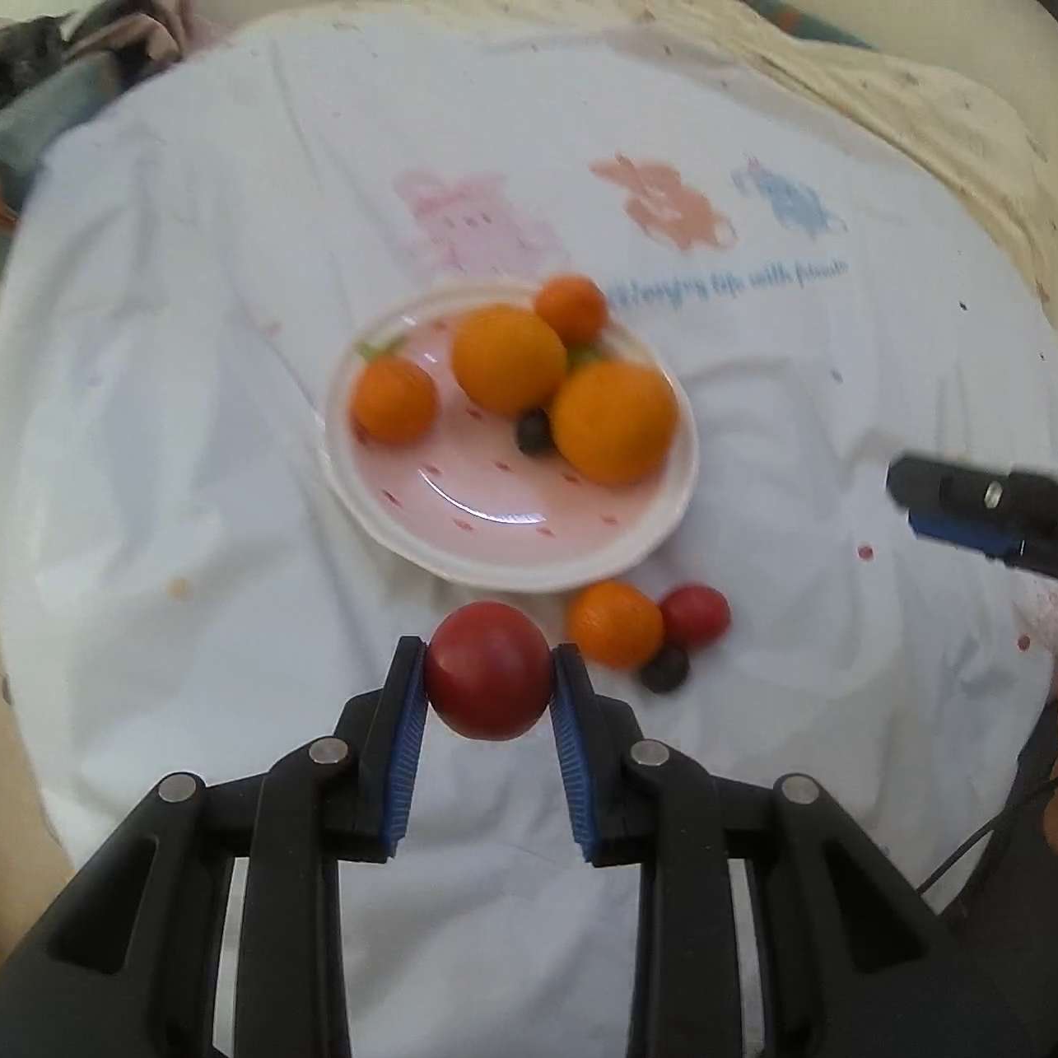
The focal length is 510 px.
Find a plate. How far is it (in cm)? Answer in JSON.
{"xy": [481, 515], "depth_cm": 25.1}
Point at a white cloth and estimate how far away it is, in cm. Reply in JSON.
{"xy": [193, 603], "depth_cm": 20.3}
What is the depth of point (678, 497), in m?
0.23
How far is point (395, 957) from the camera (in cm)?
15.3
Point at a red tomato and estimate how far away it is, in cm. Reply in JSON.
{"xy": [490, 659], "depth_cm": 10.3}
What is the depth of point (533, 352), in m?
0.24
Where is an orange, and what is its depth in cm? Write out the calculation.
Pixel: (508, 362)
Edge pixels: (454, 337), (560, 381)
Size in pixels = √((560 − 454)² + (381 − 337)²) = 115 px
Physical size ≈ 5.8 cm
Depth = focal length × physical size ÷ size in pixels = 510 × 5.8 ÷ 115 = 25.7 cm
